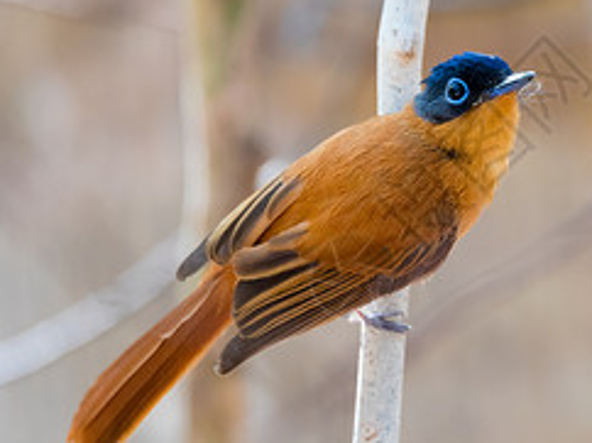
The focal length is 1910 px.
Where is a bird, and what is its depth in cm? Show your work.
Location: (326, 238)
Edges: (67, 439), (532, 77)
Apparent size = sqrt((532 - 67)^2 + (439 - 77)^2) = 589 px
Actual size ≈ 15.5 cm
Depth = focal length * actual size / apparent size = 1910 * 15.5 / 589 = 50.3 cm
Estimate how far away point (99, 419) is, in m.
0.467
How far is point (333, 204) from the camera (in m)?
0.505
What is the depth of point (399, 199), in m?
0.507
